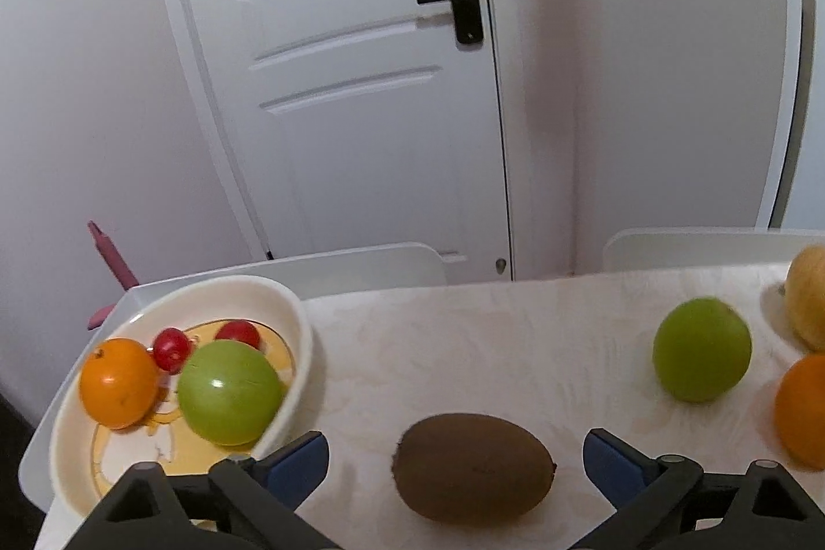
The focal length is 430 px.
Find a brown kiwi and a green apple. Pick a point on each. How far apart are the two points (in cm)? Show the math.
Brown kiwi: at (480, 470), depth ≈ 15.8 cm
Green apple: at (702, 345), depth ≈ 17.9 cm
Difference in the image plane ≈ 11.5 cm
Depth difference = 17.9 - 15.8 = 2.1 cm
Distance = √(difference in the image plane² + depth difference²) = √(11.5² + 2.1²) = 11.7 cm
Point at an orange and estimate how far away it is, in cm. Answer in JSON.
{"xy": [821, 400], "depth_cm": 14.5}
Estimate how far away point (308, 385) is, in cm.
24.2
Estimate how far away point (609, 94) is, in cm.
67.1
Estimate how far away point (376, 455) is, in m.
0.204
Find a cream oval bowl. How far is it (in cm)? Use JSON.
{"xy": [252, 298], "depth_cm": 27.2}
